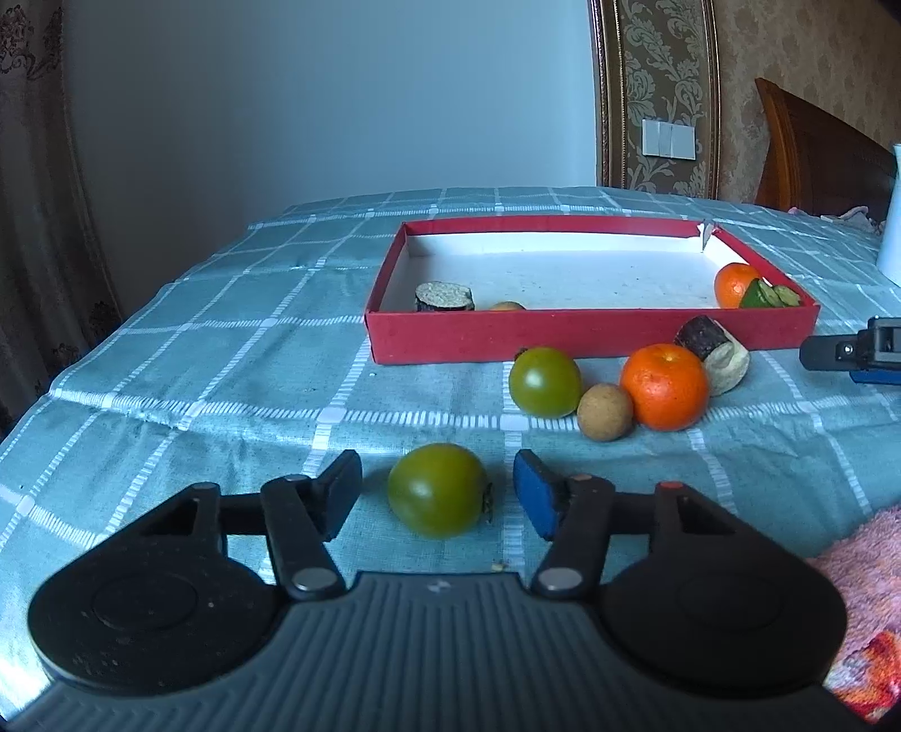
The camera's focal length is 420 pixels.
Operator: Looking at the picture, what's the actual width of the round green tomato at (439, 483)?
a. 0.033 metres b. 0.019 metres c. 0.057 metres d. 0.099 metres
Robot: a. 0.033 metres
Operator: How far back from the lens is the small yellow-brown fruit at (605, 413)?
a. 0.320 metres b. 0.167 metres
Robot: b. 0.167 metres
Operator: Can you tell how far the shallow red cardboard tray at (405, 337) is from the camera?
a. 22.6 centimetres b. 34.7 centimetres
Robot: a. 22.6 centimetres
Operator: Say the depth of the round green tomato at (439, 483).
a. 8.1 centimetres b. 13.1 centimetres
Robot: b. 13.1 centimetres
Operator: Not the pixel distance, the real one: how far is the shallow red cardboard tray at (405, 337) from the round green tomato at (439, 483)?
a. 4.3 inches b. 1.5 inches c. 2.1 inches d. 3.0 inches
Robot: a. 4.3 inches
